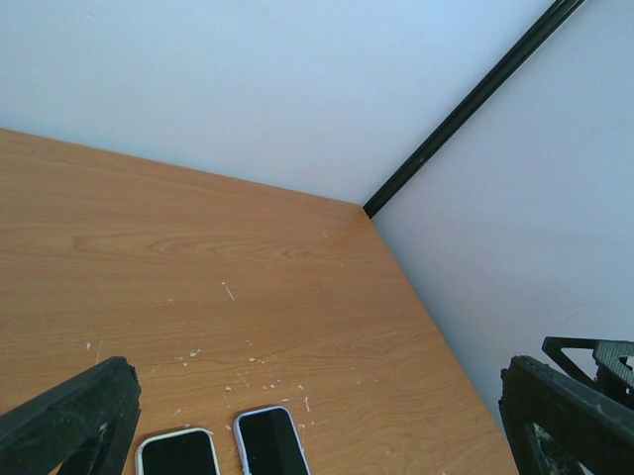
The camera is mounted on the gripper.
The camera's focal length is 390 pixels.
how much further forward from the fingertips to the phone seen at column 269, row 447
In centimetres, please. 22.6 cm
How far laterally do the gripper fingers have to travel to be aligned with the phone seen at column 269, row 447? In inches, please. 2.1 in to the left
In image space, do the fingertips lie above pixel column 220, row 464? yes
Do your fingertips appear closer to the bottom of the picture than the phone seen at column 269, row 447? no
